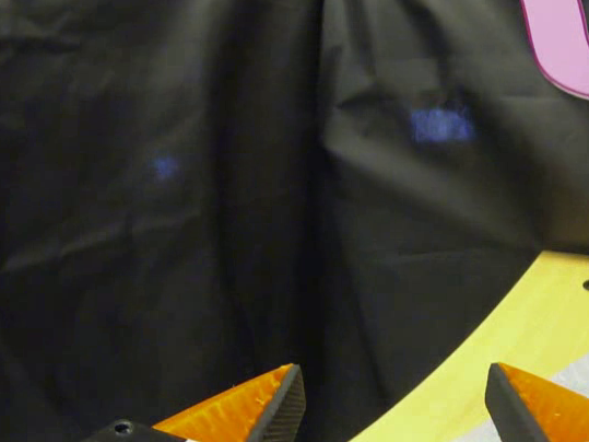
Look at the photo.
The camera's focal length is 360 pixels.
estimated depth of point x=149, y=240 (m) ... 0.440
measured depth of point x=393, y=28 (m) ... 0.557
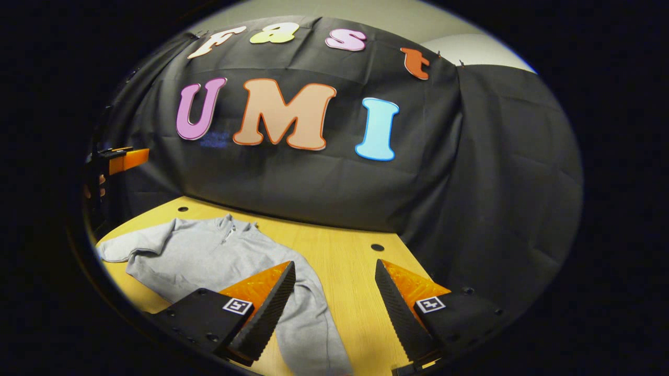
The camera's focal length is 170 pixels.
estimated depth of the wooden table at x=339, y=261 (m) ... 0.480
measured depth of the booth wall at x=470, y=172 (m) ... 0.598
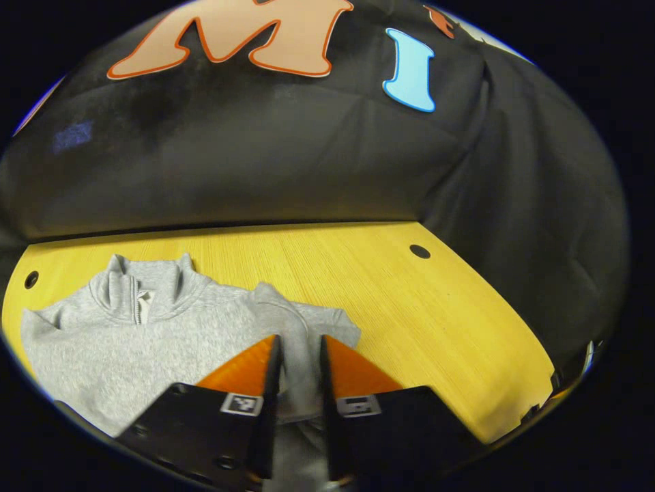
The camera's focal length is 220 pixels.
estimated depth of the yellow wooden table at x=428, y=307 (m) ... 0.302
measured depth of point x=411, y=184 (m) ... 0.449
